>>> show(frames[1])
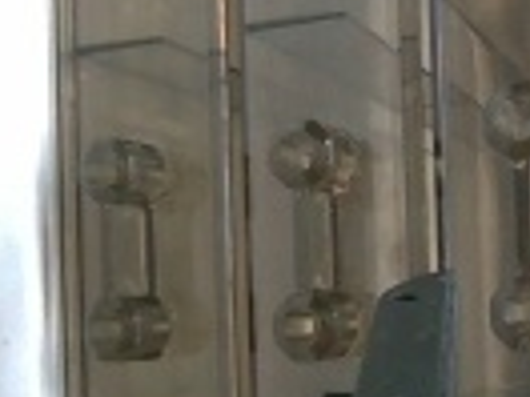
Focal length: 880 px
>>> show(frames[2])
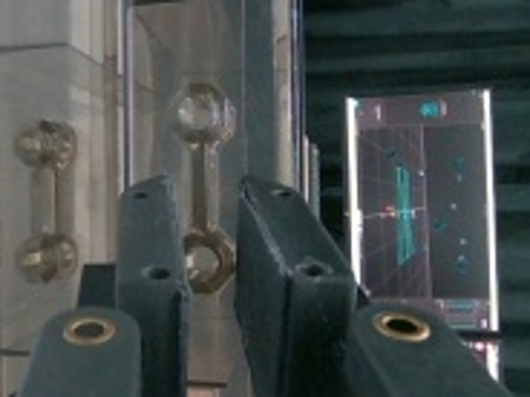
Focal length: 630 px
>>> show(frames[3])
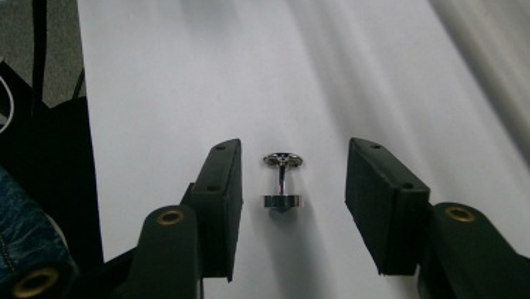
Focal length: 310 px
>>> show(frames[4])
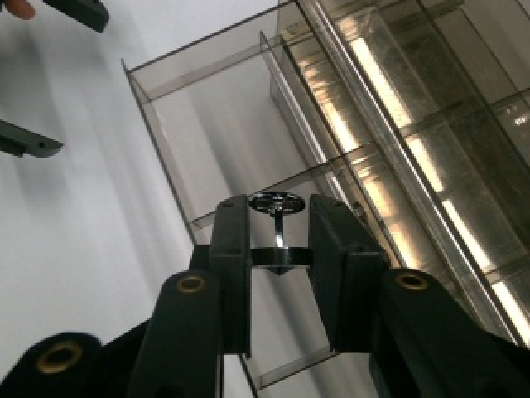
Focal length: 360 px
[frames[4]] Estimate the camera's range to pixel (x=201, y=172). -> 246 millimetres
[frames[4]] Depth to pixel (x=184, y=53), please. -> 161 millimetres
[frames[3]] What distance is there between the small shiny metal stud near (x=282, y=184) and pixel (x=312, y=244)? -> 28 millimetres
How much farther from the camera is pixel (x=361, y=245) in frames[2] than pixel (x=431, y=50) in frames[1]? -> 1519 millimetres
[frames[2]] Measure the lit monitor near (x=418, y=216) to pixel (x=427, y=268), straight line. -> 129 millimetres
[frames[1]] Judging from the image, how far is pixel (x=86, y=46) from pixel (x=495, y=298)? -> 91 millimetres
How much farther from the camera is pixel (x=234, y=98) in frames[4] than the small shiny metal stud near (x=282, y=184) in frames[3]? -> 126 millimetres
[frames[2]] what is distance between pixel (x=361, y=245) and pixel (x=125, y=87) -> 1540 millimetres
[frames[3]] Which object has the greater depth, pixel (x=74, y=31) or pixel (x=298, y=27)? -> Pixel (x=74, y=31)
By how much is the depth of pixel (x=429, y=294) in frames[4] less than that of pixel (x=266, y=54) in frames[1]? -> 74 millimetres
